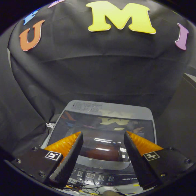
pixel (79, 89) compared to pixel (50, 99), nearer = pixel (79, 89)
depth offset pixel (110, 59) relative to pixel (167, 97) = -161 millimetres
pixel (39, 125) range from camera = 890 millimetres
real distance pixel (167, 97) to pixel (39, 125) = 1499 millimetres
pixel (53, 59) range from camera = 487 millimetres
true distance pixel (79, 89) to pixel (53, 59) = 339 millimetres
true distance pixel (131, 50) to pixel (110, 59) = 145 millimetres
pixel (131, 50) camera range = 393 millimetres
